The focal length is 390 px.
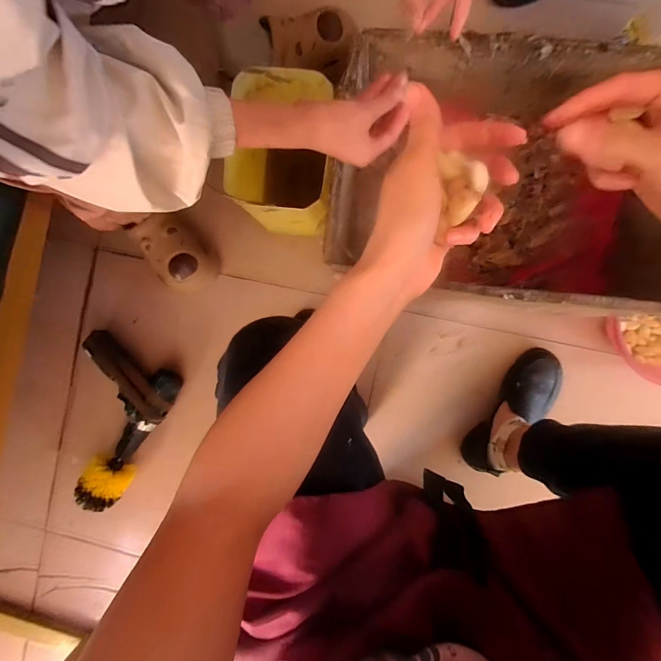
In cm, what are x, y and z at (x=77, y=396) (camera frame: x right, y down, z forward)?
(-53.2, 14.0, 82.6)

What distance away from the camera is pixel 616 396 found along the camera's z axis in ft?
1.99

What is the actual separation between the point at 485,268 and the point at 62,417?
34.56 inches

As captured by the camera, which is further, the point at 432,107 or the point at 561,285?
the point at 561,285

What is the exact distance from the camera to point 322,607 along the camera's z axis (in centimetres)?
35.3

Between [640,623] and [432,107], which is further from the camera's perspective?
[640,623]

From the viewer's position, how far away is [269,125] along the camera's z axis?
1.139 ft

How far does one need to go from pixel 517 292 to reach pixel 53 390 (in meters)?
0.85

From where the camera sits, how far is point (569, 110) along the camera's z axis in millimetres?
250

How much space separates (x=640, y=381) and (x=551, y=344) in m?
0.14

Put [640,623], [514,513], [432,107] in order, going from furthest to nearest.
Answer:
[514,513], [640,623], [432,107]

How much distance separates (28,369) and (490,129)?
826 millimetres

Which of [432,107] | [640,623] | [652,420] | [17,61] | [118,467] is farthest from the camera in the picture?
[118,467]

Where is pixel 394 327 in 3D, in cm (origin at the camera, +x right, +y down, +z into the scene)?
(12.1, -0.5, 73.7)

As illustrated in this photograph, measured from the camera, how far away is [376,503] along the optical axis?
1.253ft

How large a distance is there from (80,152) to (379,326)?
22.4cm

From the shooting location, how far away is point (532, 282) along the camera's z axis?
2.205 ft

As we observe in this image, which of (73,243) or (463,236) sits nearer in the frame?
(463,236)

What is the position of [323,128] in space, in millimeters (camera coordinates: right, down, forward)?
(-7, -191, 371)

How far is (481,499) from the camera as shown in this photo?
70.9 centimetres

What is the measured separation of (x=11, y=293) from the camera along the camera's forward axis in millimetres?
398

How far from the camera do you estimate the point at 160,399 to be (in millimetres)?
718

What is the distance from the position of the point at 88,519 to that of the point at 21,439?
0.23 m
